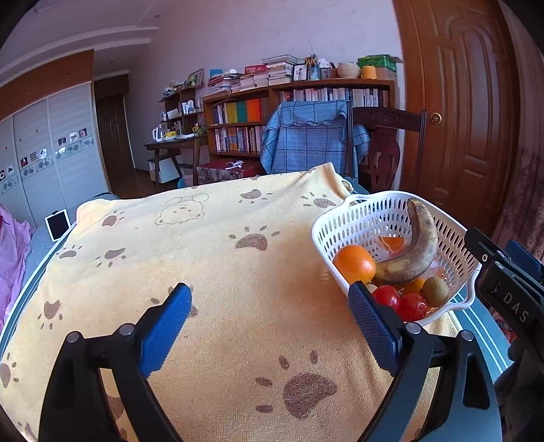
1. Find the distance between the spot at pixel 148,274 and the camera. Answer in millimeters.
257
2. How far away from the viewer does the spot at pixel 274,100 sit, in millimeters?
1333
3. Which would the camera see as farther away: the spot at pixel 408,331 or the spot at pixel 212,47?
spot at pixel 212,47
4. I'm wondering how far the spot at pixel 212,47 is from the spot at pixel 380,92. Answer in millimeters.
1831
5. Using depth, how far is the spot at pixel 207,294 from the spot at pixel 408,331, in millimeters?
218
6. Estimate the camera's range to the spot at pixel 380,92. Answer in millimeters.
940
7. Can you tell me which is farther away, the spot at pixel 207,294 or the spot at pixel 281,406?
spot at pixel 207,294
